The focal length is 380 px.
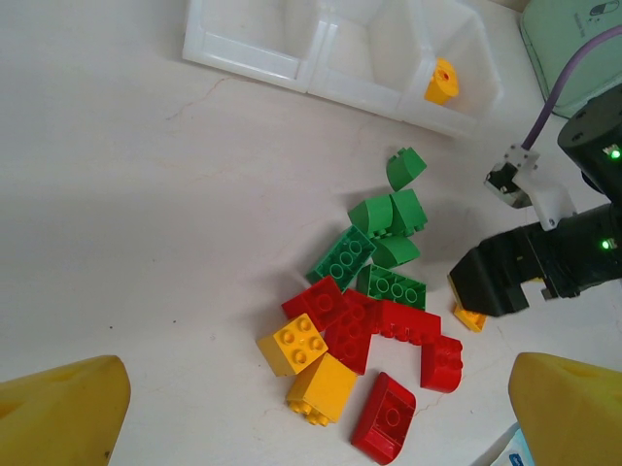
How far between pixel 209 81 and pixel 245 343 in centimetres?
24.4

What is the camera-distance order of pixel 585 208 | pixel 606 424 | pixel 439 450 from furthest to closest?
pixel 585 208
pixel 439 450
pixel 606 424

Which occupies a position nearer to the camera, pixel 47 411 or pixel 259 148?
pixel 47 411

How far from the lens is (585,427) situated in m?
0.07

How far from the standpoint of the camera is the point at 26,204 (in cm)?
25.8

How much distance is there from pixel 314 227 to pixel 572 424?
0.948 ft

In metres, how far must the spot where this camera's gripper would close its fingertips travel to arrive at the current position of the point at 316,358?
0.18

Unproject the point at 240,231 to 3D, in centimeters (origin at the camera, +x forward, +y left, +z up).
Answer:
(32.0, 5.9, 0.1)

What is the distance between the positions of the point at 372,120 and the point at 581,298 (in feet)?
1.20

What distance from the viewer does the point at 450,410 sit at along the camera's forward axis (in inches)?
13.73

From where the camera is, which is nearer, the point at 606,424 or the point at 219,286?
the point at 606,424

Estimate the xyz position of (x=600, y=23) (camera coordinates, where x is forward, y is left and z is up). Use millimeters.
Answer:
(600, -456, 330)

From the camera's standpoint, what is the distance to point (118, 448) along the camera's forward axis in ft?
0.76

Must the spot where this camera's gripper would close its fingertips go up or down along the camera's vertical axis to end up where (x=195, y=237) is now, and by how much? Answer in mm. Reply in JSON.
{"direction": "up", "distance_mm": 31}

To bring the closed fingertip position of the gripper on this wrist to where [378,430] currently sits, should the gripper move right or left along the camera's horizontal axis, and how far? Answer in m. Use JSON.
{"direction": "right", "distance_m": 0.049}

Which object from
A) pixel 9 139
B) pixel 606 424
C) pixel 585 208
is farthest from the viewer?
pixel 585 208

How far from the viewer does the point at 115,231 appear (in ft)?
0.91

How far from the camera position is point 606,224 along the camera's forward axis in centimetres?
25.6

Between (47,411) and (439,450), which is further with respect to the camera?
(439,450)

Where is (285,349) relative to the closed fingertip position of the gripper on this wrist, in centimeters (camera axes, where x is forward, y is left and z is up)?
(16.8, 1.9, -4.5)

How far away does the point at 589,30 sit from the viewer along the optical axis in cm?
61.4

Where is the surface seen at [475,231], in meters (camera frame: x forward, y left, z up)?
(0.454, -0.196, 0.001)

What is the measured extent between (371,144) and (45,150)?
1.003 ft

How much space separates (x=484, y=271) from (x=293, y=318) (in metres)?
0.16

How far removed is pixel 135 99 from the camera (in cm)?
32.2

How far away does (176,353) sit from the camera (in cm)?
26.6

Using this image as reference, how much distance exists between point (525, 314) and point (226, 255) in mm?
352
